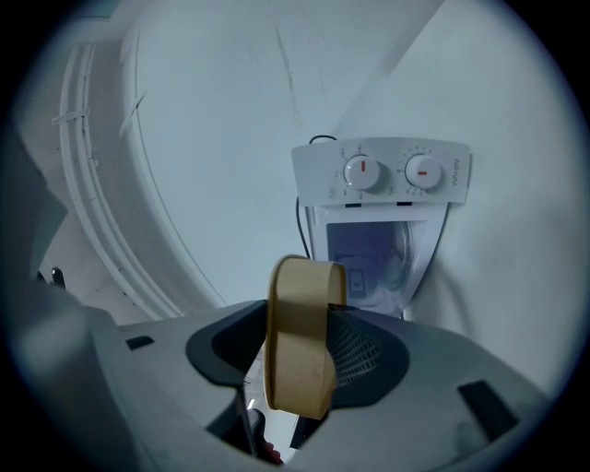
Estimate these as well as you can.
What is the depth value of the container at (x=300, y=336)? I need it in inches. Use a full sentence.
Relative to the camera, the container at (x=300, y=336) sits at a depth of 3.6 inches.
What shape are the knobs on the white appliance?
The knobs are round.
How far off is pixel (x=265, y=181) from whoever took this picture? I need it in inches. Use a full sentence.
Pixel (x=265, y=181) is at a depth of 23.0 inches.
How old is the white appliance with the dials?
I can't tell the appliance's age from this photo.
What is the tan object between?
The tan object is between the two jaws of the gripper.
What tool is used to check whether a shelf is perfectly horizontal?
A spirit level
